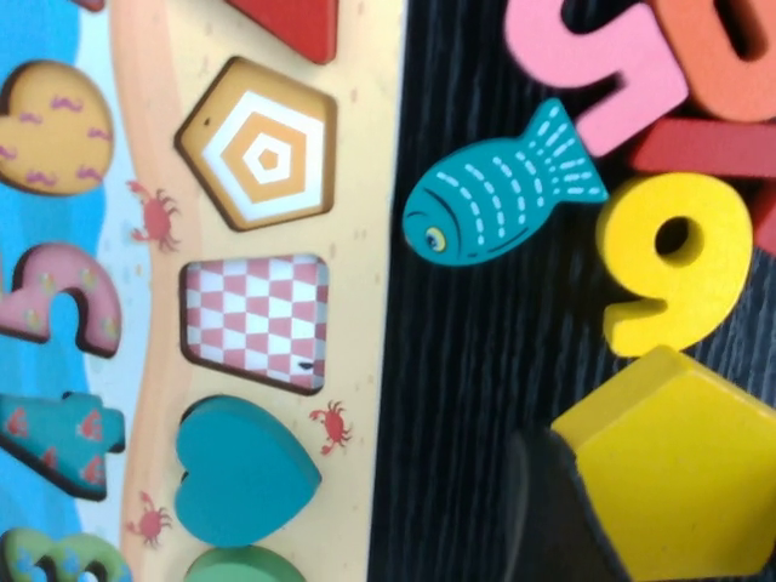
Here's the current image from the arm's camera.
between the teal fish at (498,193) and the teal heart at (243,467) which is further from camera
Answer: The teal heart.
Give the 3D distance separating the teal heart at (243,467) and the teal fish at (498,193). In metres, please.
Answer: 0.087 metres.
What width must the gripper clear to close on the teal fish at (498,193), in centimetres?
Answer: 2.2 centimetres.
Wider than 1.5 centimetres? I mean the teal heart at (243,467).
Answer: Yes.
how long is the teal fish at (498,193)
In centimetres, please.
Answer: 3.9 centimetres.
